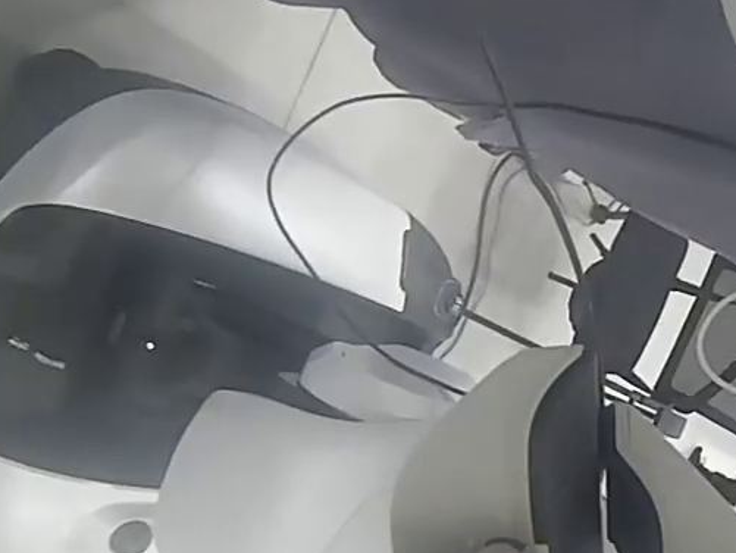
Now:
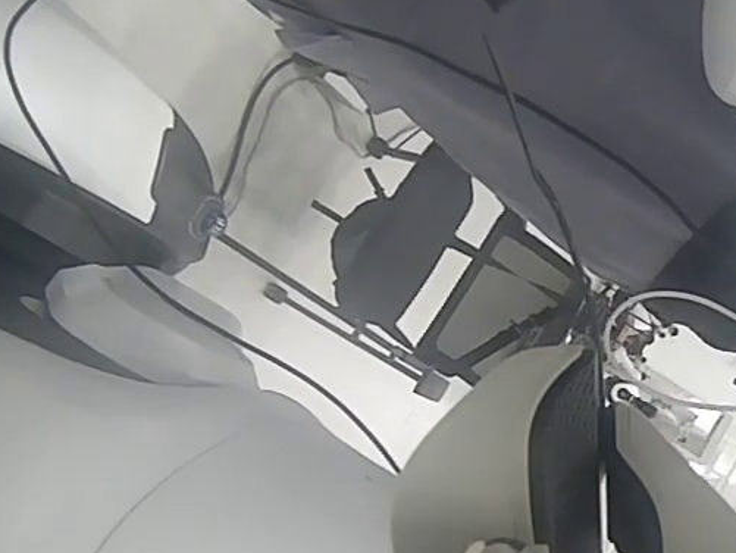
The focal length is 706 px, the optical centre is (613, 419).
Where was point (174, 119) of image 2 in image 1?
[410, 222]
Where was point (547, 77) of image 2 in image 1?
[673, 96]
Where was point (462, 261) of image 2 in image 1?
[686, 301]
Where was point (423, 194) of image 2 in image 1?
[634, 247]
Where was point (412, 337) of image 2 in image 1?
[648, 380]
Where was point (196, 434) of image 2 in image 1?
[393, 461]
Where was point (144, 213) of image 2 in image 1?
[397, 303]
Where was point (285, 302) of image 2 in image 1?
hidden
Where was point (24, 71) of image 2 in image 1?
[283, 204]
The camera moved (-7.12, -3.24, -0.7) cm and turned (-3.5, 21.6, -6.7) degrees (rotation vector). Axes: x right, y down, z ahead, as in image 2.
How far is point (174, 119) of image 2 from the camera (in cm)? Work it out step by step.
Match in image 1: (410, 222)
Lens distortion: too large to triangulate
Depth by eye ≈ 83.2 cm
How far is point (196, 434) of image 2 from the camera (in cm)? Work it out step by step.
Match in image 1: (393, 461)
Lens distortion: too large to triangulate
Depth by eye ≈ 37.2 cm
